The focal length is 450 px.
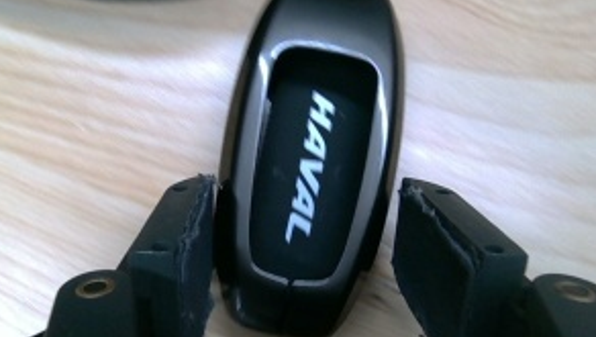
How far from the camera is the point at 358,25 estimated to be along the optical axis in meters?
0.096

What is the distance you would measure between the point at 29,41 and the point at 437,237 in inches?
4.62

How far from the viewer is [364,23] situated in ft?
0.316

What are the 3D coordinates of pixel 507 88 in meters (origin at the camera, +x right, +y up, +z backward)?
(0.058, 0.022, -0.129)

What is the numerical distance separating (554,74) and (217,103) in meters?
0.095

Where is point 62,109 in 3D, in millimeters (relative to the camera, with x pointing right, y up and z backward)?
(-64, 16, -117)

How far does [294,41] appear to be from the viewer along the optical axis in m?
0.092

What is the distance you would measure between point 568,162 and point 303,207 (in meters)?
0.082

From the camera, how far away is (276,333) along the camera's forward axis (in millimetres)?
104

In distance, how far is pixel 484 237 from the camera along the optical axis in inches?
2.89

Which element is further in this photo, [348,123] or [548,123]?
[548,123]

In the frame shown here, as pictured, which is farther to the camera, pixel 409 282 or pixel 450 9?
pixel 450 9

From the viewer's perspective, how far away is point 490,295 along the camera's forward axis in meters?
0.070

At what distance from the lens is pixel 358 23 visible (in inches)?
3.79

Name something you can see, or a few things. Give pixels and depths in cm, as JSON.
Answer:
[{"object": "black HAVAL key fob", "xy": [311, 156], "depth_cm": 9.1}]

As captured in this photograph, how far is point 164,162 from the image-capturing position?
0.381 ft

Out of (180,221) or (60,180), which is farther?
(60,180)

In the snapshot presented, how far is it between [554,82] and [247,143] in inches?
3.69
